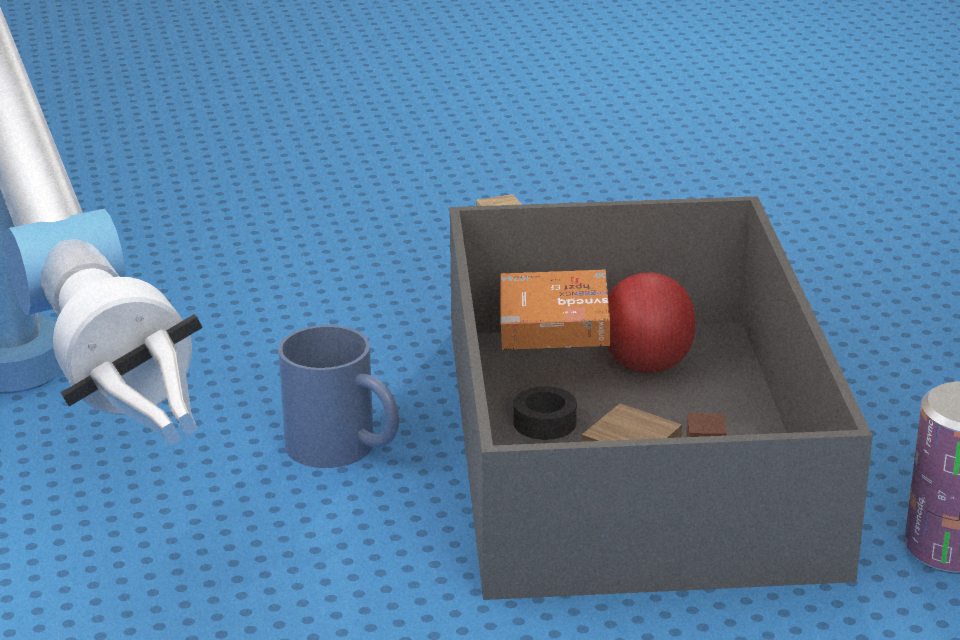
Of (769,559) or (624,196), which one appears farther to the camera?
(624,196)

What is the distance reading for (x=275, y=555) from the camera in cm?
133.1

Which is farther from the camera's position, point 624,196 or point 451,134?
point 451,134

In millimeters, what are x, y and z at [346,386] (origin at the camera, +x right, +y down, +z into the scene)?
(-100, 50, 1401)

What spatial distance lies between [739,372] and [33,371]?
57.9cm

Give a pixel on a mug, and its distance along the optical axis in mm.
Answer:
(331, 397), 1401 mm

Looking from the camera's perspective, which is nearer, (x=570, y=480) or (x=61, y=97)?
(x=570, y=480)

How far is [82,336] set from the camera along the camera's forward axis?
3.823ft

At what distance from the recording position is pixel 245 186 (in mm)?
1888

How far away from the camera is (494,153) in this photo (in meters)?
1.958

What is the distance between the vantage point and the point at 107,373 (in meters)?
1.160

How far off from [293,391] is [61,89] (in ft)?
2.796

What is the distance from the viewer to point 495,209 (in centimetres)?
155.5

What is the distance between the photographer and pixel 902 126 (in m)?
2.015

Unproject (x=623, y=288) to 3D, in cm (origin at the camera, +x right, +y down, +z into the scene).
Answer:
(11.6, -2.6, 151.8)

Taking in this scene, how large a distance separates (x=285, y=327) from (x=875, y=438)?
20.20 inches

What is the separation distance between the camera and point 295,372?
139.7 cm

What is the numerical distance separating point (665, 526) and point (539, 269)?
1.232 feet
